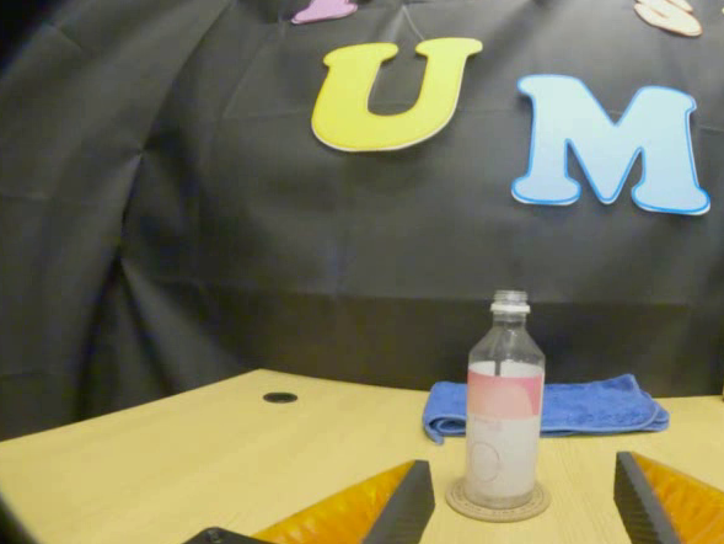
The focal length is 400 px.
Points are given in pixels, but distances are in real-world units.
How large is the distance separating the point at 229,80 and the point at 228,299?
0.629 meters

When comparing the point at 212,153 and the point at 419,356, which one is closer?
the point at 419,356

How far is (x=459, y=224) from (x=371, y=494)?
0.608 meters

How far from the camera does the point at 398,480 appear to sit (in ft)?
0.416

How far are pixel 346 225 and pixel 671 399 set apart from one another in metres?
0.719

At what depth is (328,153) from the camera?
0.773 metres

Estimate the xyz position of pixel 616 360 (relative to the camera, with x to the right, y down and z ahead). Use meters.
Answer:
(0.435, 0.179, 0.562)

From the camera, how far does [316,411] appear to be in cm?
58.8

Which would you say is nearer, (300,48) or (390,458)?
(390,458)

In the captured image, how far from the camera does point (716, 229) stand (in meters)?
0.496

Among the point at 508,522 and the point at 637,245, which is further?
the point at 637,245

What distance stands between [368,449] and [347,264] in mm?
395

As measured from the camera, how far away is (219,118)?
0.876 metres

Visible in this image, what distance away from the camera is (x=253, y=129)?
0.839 meters

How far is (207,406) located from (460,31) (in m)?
0.980

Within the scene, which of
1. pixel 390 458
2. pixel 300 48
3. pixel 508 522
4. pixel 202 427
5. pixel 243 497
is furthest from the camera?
pixel 300 48

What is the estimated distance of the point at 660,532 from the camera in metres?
0.058

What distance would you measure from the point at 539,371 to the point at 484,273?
384 mm

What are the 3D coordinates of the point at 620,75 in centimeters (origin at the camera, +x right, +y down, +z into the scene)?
(47.8, -48.5, 58.8)

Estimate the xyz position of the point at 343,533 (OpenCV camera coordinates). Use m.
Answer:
(-0.014, 0.083, 0.092)

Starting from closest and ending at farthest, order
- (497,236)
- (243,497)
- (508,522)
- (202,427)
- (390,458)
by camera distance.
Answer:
(508,522) < (243,497) < (390,458) < (202,427) < (497,236)

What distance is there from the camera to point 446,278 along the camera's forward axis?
0.672m

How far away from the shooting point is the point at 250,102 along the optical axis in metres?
0.859
